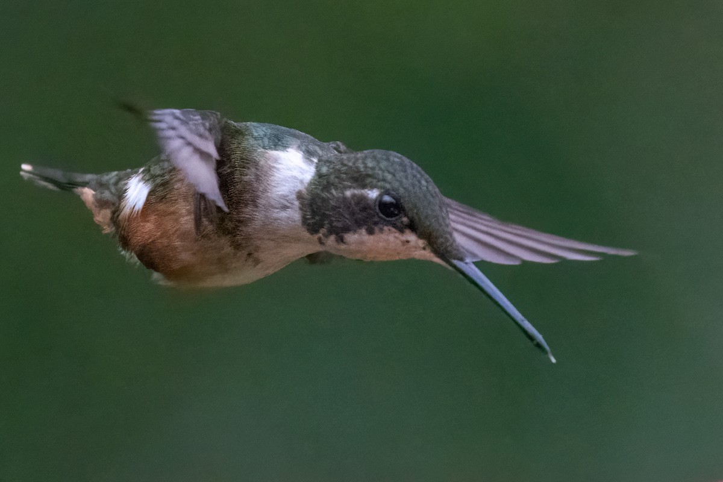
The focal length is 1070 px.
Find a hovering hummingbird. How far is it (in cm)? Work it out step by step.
Pixel: (293, 209)
Opposite edges: (25, 170), (632, 252)
Size in pixels = sqrt((632 - 25)**2 + (252 - 170)**2) = 613 px
Physical size ~ 6.9 cm
Distance from the camera = focal length * physical size / size in pixels = 1070 * 6.9 / 613 = 12.0 cm
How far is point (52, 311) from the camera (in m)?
0.177
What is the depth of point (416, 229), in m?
0.111
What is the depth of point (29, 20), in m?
0.163
